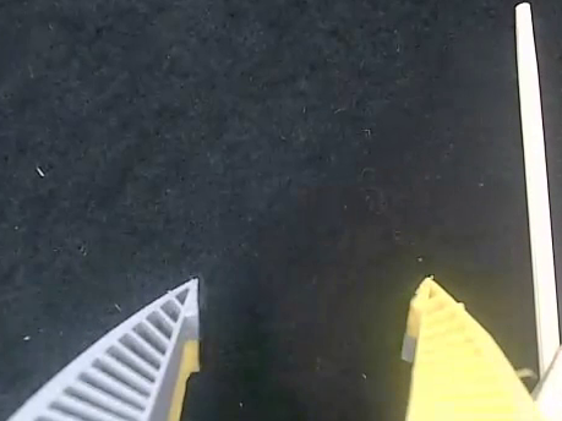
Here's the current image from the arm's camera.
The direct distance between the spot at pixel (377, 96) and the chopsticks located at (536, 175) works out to 5.6 cm.
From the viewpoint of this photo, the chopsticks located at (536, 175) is 17.8 cm away.
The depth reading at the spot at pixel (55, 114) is 15.1 cm.
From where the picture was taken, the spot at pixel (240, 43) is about 16.6 cm away.
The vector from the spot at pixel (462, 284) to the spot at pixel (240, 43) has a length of 9.7 cm.
